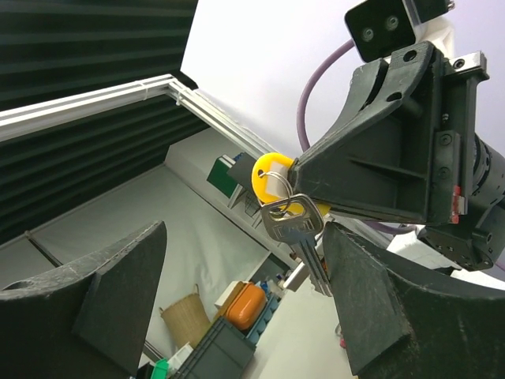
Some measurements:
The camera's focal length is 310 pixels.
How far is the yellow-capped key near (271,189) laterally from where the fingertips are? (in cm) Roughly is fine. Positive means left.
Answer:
-1
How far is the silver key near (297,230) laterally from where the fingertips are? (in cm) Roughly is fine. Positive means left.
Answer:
-2
